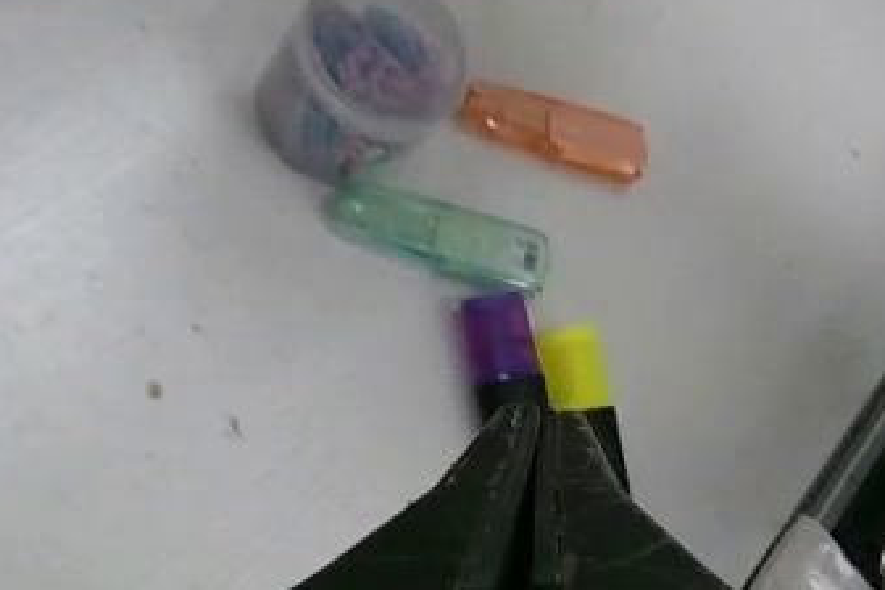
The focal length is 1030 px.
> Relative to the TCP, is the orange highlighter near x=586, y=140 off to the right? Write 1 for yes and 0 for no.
1
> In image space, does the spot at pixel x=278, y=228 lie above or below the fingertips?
above
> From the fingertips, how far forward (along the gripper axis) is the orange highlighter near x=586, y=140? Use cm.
24.2 cm
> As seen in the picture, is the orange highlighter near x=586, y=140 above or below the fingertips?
above
